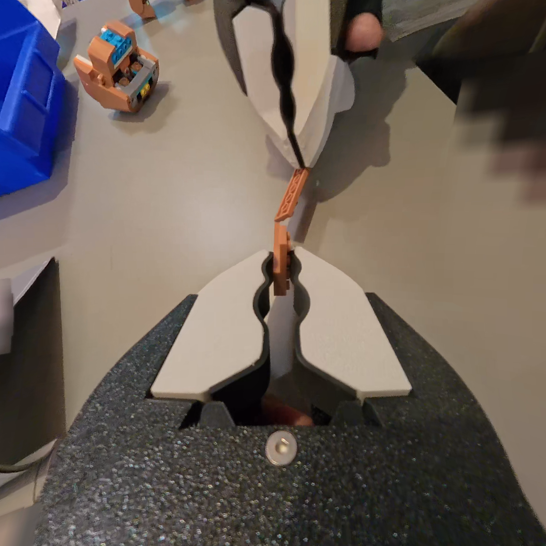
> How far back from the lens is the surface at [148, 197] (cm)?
approx. 22.8 cm
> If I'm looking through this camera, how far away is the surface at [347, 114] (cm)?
approx. 21.5 cm
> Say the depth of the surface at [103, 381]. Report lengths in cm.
approx. 6.8 cm
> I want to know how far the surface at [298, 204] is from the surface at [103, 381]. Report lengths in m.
approx. 0.157 m
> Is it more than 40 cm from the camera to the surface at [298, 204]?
no
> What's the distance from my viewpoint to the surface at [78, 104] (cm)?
approx. 31.5 cm
